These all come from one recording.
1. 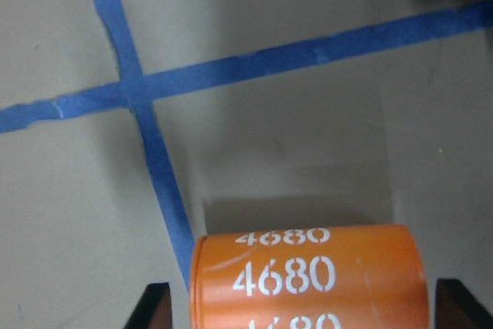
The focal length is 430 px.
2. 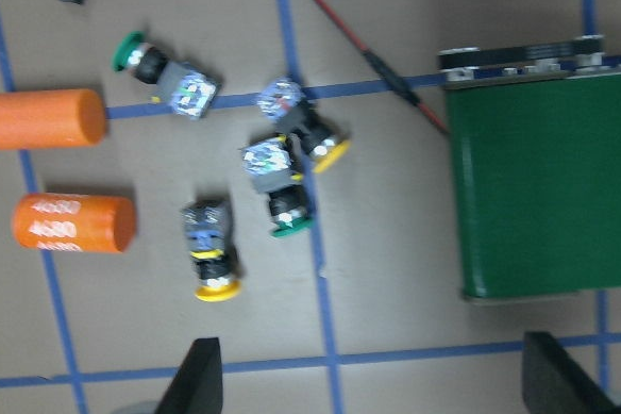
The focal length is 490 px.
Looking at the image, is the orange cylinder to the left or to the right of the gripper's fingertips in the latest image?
left

